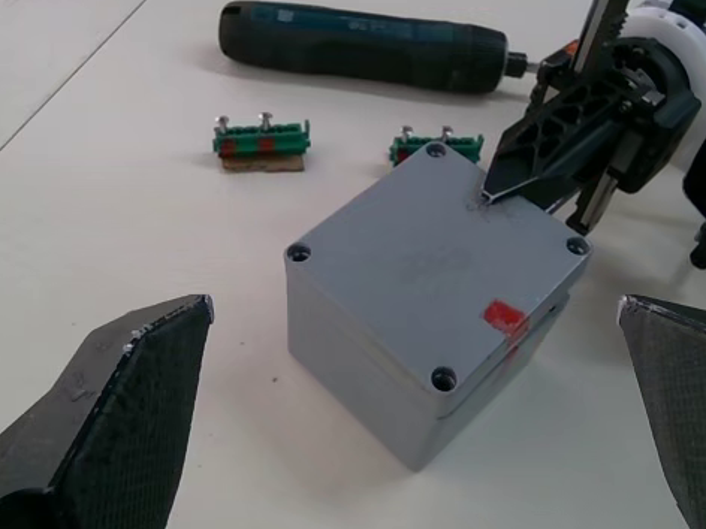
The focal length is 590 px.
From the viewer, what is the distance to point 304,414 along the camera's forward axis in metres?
0.213

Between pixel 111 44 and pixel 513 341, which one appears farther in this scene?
pixel 111 44

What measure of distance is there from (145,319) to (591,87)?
19.8 centimetres

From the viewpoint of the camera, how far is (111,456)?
0.065 metres

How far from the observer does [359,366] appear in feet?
0.610

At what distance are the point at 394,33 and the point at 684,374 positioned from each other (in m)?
0.301

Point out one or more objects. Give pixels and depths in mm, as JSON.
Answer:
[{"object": "lid", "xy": [440, 262], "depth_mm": 186}]

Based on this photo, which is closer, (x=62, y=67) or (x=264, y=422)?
(x=264, y=422)

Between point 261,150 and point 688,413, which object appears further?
point 261,150

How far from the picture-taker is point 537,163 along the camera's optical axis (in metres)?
0.204

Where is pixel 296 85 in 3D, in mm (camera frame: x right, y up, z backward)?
(-33, 106, -349)

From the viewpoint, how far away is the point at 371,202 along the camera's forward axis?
200 mm

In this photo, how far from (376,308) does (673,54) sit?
16.9 cm

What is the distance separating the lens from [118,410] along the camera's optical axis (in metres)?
0.067

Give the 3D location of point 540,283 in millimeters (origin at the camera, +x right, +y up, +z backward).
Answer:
(59, -6, -183)

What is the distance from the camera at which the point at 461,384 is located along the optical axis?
162 mm

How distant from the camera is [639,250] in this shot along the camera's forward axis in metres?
0.291
